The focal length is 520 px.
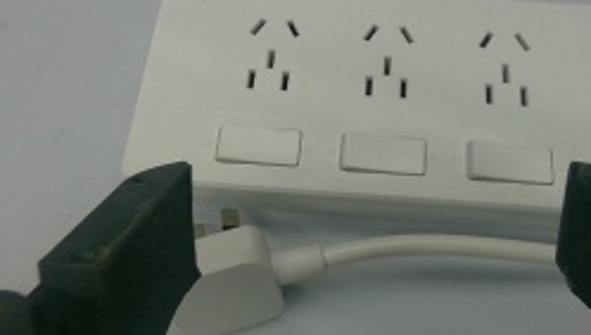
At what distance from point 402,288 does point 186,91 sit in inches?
4.26

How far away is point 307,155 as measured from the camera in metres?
0.182

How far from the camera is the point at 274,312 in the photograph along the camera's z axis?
0.179 metres

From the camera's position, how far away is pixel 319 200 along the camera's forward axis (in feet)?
0.600

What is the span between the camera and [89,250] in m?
0.071

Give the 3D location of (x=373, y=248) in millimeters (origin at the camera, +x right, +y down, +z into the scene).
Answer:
(26, 27, 172)

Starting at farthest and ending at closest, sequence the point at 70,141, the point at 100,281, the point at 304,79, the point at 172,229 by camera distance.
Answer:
the point at 70,141
the point at 304,79
the point at 172,229
the point at 100,281

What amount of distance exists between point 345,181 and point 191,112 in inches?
2.46

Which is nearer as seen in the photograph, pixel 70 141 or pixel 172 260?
pixel 172 260

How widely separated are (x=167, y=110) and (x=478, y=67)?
117 mm

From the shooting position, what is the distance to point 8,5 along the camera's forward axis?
9.82 inches

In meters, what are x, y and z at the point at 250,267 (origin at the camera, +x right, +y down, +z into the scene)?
(-0.013, 0.030, 0.159)

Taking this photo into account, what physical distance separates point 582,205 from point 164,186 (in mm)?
72

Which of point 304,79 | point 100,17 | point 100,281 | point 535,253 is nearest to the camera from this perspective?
point 100,281

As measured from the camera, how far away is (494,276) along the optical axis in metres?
0.185

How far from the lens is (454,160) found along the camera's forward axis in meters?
0.177

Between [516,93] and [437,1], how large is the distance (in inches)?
1.92

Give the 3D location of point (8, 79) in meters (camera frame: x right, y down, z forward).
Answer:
(-0.126, -0.039, 0.235)

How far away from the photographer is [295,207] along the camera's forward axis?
19.1cm

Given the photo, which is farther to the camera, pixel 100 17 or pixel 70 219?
pixel 100 17

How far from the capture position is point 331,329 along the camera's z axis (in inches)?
7.27

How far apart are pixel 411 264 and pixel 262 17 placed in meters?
0.112

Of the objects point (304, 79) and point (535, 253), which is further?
point (304, 79)
